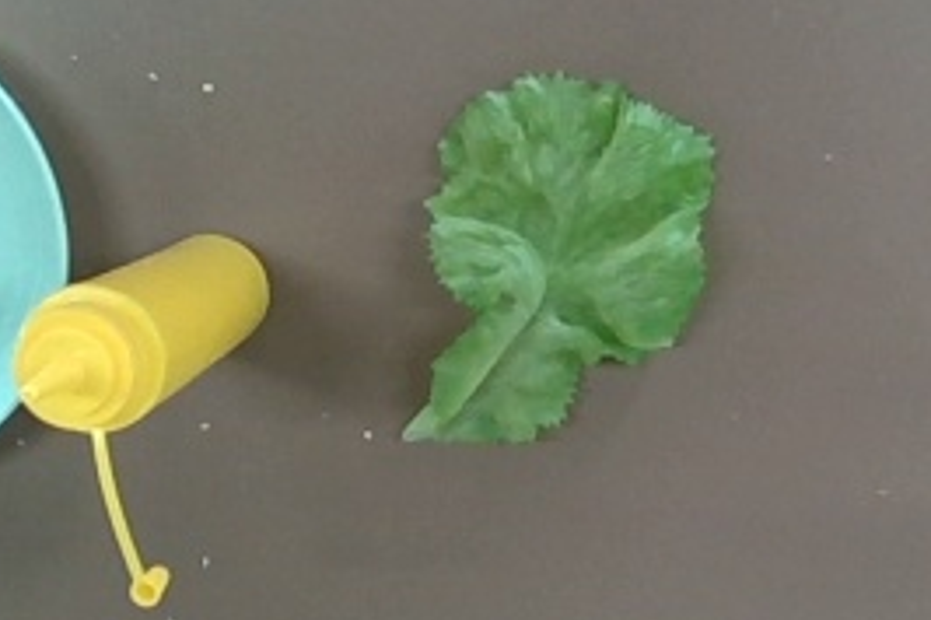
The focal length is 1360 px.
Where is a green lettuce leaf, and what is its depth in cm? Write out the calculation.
Location: (575, 197)
Edges: (549, 424), (581, 82)
Span in pixels = √((581 - 549)² + (424 - 82)²) = 343 px
Real span ≈ 14.1 cm
Distance from the camera = focal length · real span / span in pixels = 1360 · 14.1 / 343 = 55.9 cm
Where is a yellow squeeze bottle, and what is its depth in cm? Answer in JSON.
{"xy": [117, 341], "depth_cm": 41.1}
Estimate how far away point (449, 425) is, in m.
0.568
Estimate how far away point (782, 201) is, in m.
0.556
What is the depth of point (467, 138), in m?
0.546
